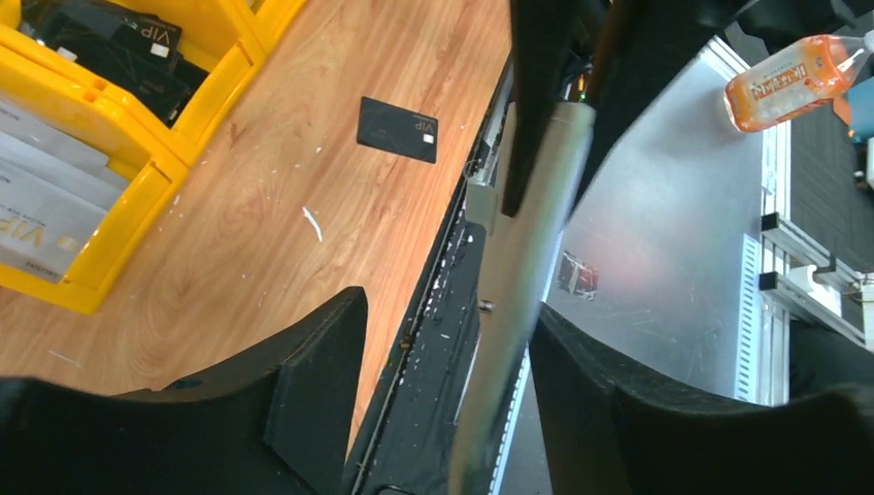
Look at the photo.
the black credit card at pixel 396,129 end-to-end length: 8.3 cm
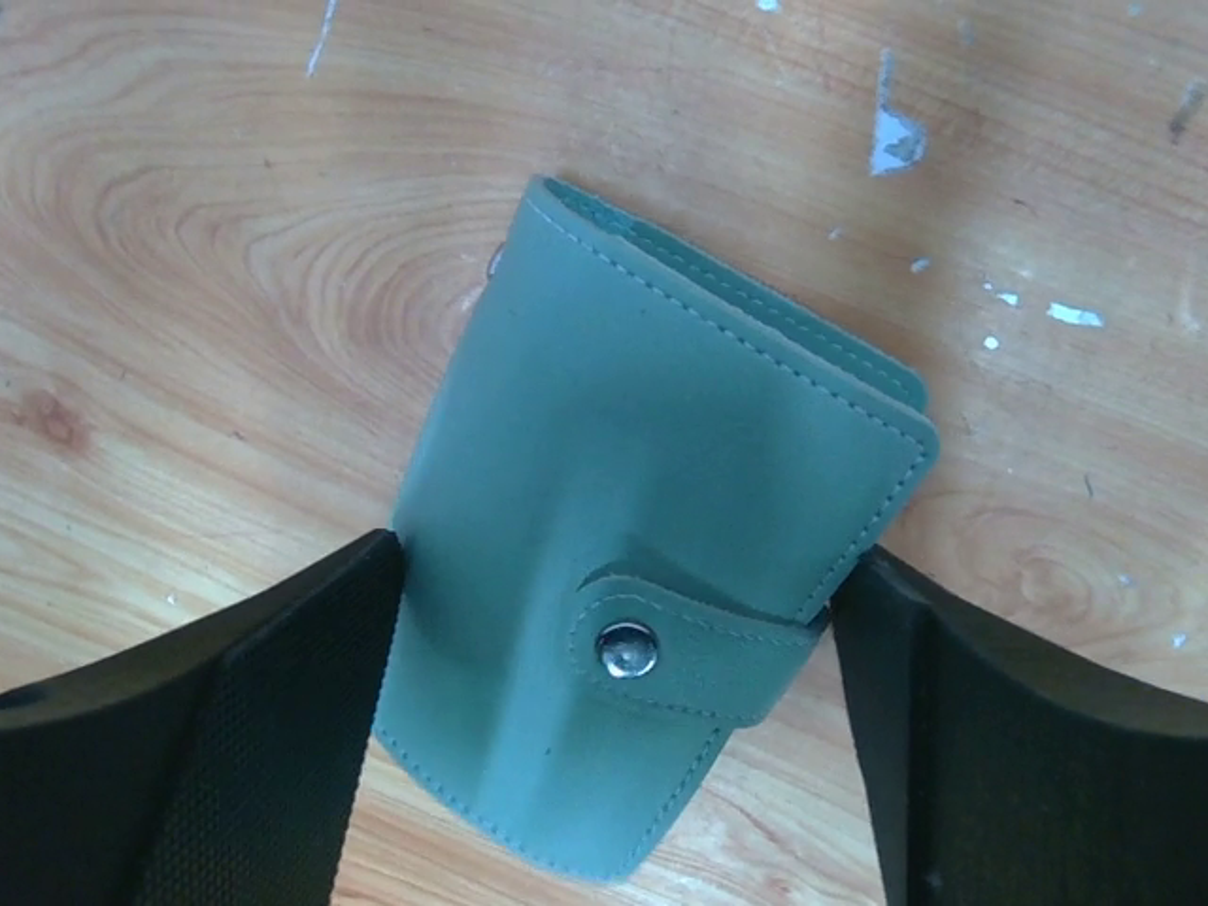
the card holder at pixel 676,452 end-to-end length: 10.5 cm
